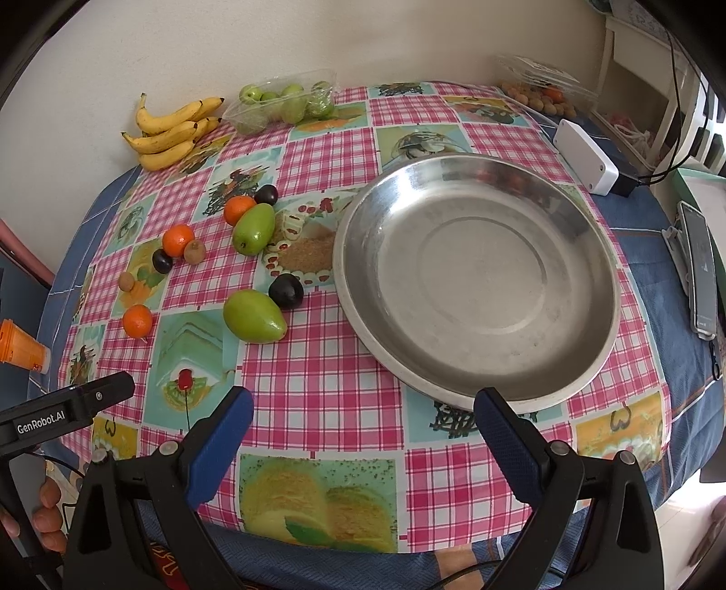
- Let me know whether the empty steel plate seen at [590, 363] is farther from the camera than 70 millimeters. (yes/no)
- yes
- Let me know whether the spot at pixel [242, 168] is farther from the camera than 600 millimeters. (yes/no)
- no
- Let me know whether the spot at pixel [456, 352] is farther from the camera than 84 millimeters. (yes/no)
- yes
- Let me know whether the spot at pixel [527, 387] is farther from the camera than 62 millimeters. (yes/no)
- yes
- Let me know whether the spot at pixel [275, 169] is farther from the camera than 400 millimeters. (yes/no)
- no
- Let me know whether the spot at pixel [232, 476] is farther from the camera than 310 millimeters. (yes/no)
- no
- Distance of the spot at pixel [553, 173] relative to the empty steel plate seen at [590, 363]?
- around 243 millimeters
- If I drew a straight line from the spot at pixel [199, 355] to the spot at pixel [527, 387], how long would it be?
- around 256 millimeters
